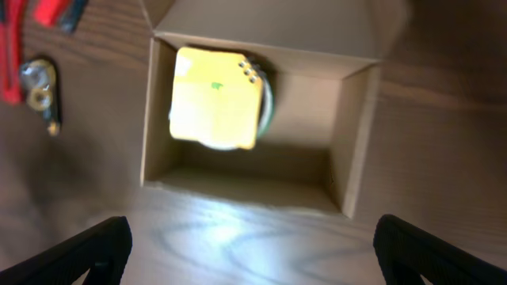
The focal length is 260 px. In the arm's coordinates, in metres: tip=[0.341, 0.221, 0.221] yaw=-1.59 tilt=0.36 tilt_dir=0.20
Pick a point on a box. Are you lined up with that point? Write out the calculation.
Box: at (318, 40)
Where the gripper would land: (267, 155)
Error right in the picture: about 0.044 m
Error up in the picture: about 0.111 m
Picture right, in the arm's axes = (cos(yaw), sin(yaw)) = (cos(-1.59), sin(-1.59)) = (-0.019, -1.000)
Picture up, in the arm's axes = (-sin(yaw), cos(yaw)) = (1.000, -0.019)
Move = error right * picture right + error up * picture up = 0.044 * (-0.019, -1.000) + 0.111 * (1.000, -0.019) = (0.110, -0.046) m
Target = tip + move = (0.341, 0.221) + (0.110, -0.046) = (0.451, 0.175) m
Length of the move = sqrt(0.110^2 + (-0.046)^2) = 0.119 m
Lined up (within 0.02 m)? 0.119 >= 0.02, so no
